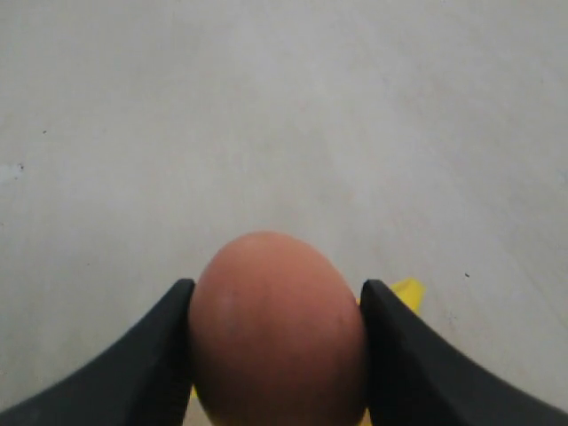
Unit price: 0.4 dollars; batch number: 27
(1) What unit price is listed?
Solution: The listed unit price is 0.4 dollars.
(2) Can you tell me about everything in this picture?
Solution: A smooth reddish-brown, egg-like object sits between two black gripper fingers at the bottom of the view. Something bright yellow peeks out from behind it. The rest of the scene is a plain, pale grey surface with a few small dark specks.
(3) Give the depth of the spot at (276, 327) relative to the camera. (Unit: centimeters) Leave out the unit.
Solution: 8.6
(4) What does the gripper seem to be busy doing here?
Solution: It seems to be holding or picking up a rounded object between its two fingers.
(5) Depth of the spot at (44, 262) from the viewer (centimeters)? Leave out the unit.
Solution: 25.3
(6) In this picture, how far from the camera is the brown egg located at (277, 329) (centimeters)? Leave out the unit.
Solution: 8.5
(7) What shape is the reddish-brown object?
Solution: Rounded, like an egg
